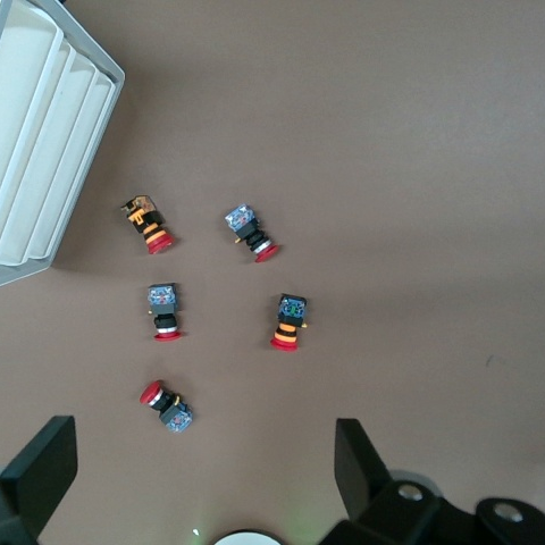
| gripper advance to level with the white rack @ (x=43, y=93) | 26.2 centimetres |
| required lateral move for the white rack @ (x=43, y=93) | left |
